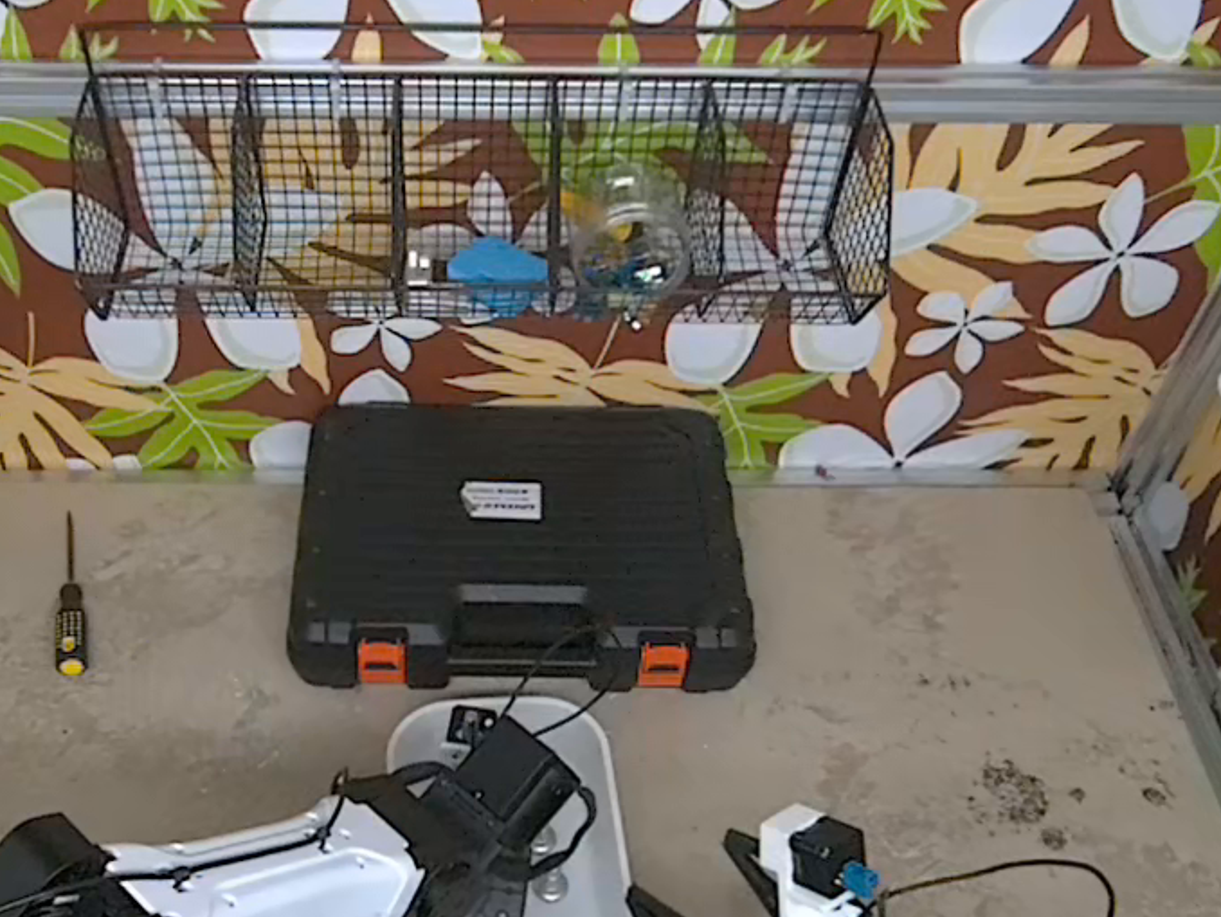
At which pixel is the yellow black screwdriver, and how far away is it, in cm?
(71, 609), 111.2 cm
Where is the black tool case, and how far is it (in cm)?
(460, 541), 110.3 cm
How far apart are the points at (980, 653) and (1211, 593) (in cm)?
25.1
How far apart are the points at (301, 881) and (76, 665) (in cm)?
54.8
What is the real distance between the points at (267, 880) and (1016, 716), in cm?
73.7
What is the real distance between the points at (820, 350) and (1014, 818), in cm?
43.2
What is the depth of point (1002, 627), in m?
1.131
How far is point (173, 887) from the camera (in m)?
0.532
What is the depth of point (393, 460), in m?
1.191
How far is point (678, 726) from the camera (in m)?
1.058
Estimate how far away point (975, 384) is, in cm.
119.1
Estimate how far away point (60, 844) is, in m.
0.520
